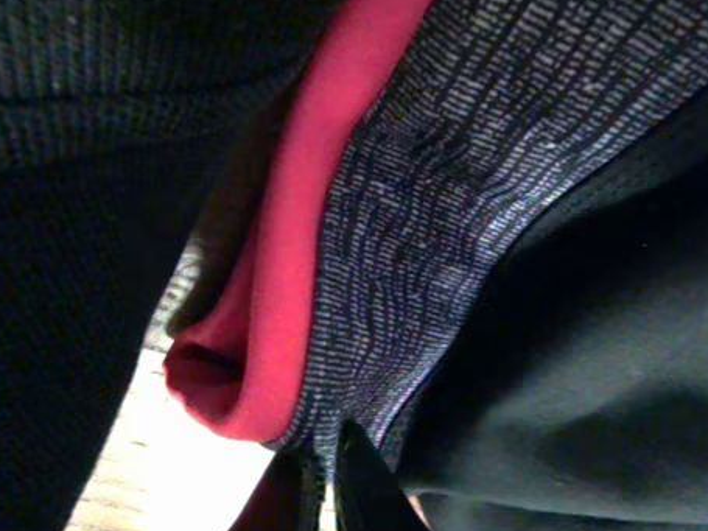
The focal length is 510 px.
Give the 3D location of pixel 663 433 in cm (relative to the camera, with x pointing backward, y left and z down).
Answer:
(-13.7, -8.2, 4.4)

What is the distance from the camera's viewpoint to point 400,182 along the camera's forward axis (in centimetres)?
8.9

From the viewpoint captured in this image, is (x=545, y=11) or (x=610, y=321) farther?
(x=610, y=321)

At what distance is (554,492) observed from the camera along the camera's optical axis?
5.36 inches

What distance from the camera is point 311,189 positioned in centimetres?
8.4

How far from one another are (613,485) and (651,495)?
0.038ft

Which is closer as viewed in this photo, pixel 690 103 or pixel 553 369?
pixel 690 103

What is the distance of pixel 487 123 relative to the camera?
84 millimetres

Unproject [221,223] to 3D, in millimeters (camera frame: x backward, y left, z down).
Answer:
(-93, 25, -8)

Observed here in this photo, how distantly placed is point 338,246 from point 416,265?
1.7cm

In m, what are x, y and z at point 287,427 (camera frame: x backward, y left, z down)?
(-0.087, 0.012, 0.028)

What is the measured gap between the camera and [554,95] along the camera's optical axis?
0.272 ft

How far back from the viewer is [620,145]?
0.305 ft

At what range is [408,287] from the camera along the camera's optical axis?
9.8 centimetres

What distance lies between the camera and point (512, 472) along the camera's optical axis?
5.20 inches

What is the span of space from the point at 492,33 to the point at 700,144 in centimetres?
4.9

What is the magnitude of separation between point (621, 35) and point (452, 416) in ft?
0.278

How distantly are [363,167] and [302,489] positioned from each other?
52 mm

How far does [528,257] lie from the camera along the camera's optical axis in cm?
11.0

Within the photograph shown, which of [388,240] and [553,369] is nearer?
[388,240]
